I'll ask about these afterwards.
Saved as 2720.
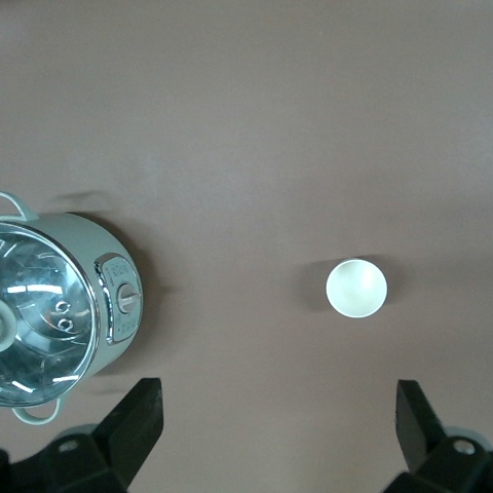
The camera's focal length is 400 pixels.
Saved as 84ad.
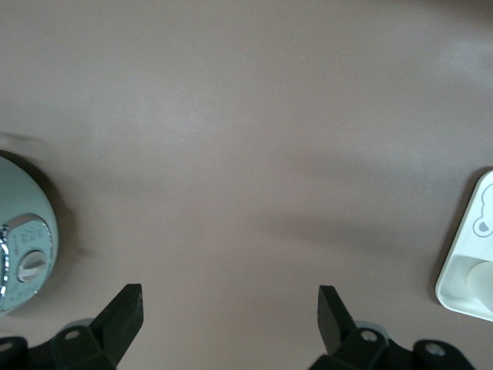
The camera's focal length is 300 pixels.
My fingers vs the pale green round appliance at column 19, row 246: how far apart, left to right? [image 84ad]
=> left by 267 mm
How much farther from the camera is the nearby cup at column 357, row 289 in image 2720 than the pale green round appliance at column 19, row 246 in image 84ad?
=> 221 mm
